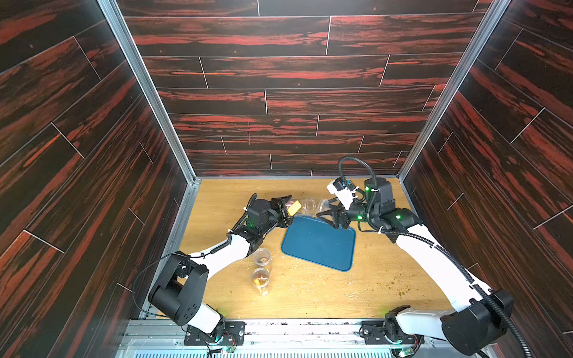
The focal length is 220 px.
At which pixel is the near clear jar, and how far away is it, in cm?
(260, 277), 79.1 cm
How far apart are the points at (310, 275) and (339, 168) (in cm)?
50.2
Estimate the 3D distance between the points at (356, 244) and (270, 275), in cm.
40.0
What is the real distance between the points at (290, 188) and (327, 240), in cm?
34.5
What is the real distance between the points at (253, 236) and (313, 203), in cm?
24.8
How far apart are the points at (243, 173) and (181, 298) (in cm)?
87.4
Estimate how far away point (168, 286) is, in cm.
46.6
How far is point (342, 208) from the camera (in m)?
0.642
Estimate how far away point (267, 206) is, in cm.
66.6
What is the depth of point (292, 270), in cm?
89.9
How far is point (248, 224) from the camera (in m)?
0.678
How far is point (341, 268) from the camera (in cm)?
88.9
